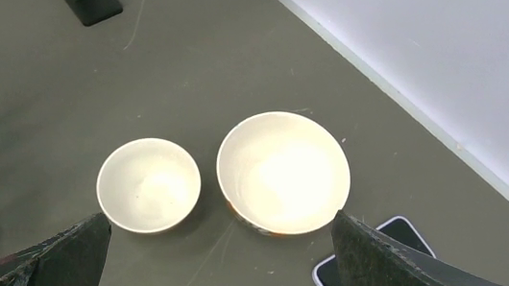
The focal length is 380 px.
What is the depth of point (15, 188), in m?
0.470
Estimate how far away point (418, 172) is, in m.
0.529
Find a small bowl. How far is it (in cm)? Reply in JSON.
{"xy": [148, 184], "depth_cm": 47.2}
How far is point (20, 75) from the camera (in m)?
0.542
